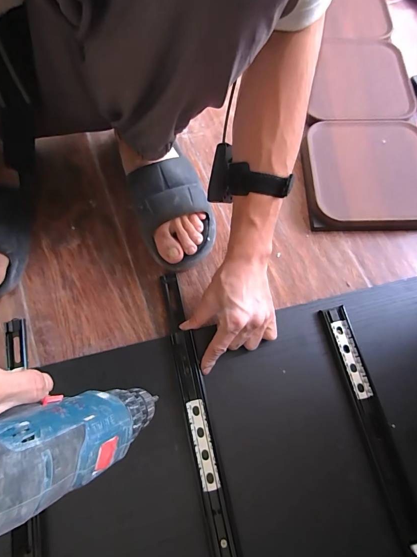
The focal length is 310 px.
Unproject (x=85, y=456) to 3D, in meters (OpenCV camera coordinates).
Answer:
(-0.071, 0.103, 0.176)

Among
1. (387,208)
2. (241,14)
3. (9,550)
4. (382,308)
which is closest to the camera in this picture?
(241,14)

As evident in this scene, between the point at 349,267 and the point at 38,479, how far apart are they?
0.47 metres

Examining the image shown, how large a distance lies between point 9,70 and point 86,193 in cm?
22.1

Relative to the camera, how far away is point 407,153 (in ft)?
1.72

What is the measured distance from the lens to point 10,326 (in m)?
0.41

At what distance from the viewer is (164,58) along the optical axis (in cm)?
18.2

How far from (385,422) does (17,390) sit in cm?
40.6

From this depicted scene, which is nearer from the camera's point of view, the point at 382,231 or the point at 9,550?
the point at 9,550

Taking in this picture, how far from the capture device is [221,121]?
0.56 m

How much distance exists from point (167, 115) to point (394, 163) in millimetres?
434

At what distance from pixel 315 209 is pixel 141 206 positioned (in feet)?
0.89

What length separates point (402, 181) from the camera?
0.51m

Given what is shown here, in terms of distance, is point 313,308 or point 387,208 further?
point 387,208

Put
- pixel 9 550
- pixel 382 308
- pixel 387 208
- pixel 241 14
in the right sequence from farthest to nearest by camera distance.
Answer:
pixel 387 208 → pixel 382 308 → pixel 9 550 → pixel 241 14

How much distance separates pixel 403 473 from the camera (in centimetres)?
36.3

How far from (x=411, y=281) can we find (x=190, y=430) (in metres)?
0.37

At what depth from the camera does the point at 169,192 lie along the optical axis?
1.453 feet

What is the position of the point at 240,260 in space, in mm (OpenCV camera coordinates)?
(39, -21, 371)

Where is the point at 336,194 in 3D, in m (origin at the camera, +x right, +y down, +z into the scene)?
(0.202, -0.132, 0.491)

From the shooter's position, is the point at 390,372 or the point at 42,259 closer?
the point at 390,372

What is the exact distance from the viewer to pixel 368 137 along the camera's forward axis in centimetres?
54.5

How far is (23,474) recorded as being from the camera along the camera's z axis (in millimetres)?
139
